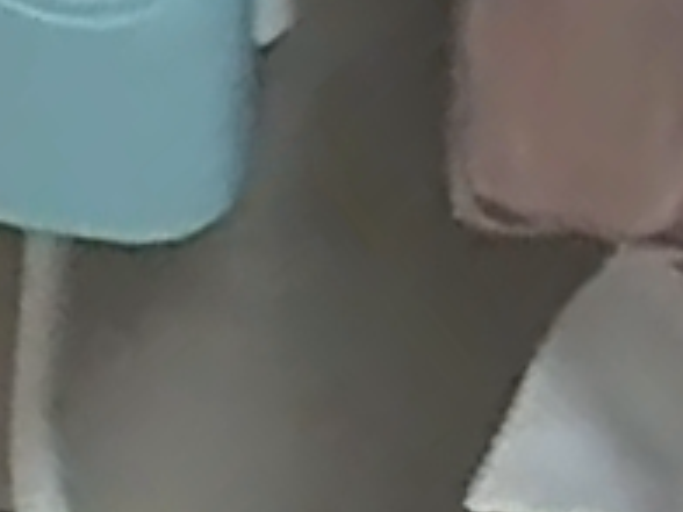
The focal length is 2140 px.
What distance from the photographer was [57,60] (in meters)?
0.397

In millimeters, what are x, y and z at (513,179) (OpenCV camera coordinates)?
(33, -15, 428)

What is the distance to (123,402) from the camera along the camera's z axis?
0.658 metres

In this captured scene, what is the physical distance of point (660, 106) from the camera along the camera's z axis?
41.9cm

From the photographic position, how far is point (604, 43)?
41.4cm

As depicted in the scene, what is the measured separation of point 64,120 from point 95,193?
0.018 meters

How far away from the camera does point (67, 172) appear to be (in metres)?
0.413

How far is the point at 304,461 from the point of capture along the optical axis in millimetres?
656

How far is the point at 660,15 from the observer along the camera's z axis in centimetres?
40.9

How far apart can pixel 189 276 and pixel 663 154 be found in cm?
22.2

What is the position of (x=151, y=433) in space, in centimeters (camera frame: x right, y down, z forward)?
(-5.9, 5.5, 66.4)

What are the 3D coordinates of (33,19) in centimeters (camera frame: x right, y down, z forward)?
(-5.7, -4.4, 39.3)

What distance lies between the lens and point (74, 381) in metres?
0.658

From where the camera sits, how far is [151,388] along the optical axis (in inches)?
25.64
